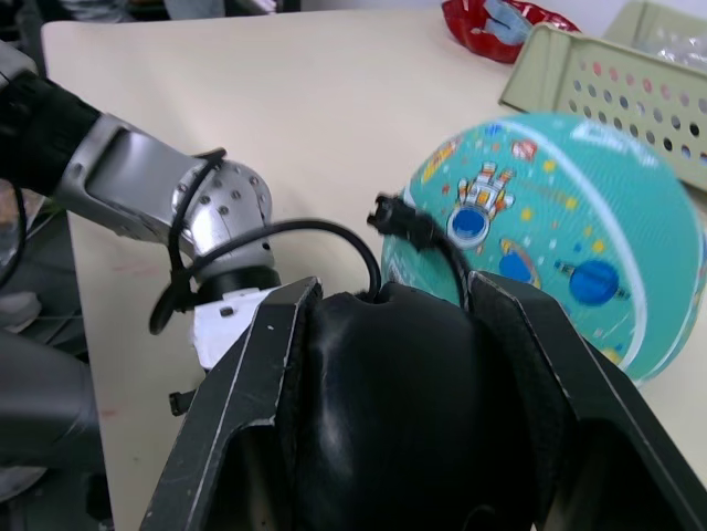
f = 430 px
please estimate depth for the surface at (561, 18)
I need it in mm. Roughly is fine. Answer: 729 mm
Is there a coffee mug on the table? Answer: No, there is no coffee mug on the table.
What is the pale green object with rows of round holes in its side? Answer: It is a plastic basket.
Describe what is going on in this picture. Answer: A black gripper reaches in from the bottom over a pale table, with a silver robot arm and black cables on the left. A turquoise ball with space-themed pictures sits on the right. Behind it are a pale green basket with holes in its side and a shiny red packet.
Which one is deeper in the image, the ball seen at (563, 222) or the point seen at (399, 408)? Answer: the ball
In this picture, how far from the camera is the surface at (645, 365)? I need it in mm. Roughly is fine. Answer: 202 mm
